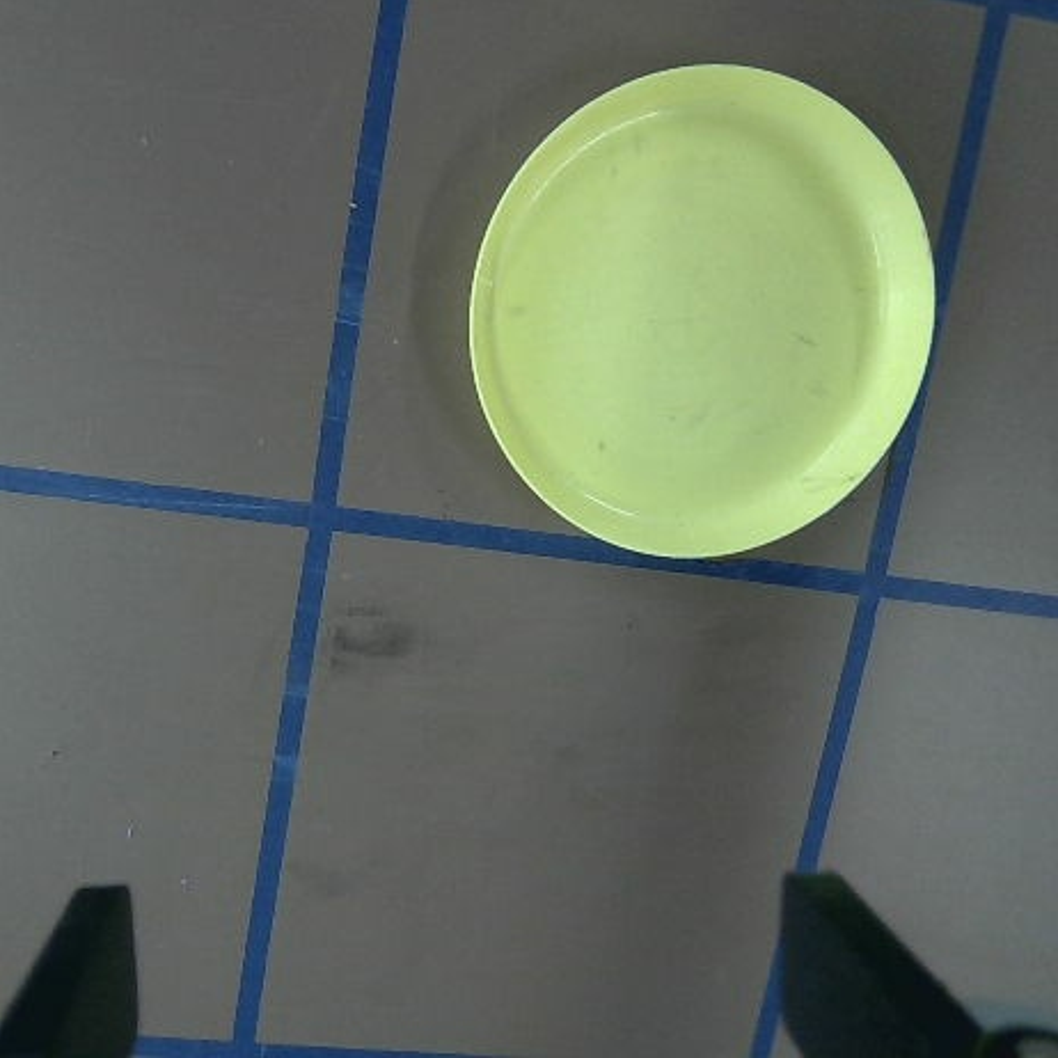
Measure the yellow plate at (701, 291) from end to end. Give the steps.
Real span ≈ 18.3 cm
Edge pixels: (529, 483), (874, 138)
Span in pixels = √((874 - 529)² + (483 - 138)²) = 488 px
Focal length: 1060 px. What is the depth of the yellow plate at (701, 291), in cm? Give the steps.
Depth = focal length × real span / span in pixels = 1060 × 18.3 / 488 = 39.8 cm
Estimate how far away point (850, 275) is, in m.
0.420
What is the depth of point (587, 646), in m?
0.441
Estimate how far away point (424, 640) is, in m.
0.433
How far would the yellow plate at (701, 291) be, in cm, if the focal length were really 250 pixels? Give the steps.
Depth = focal length × real span / span in pixels = 250 × 18.3 / 488 = 9.4 cm
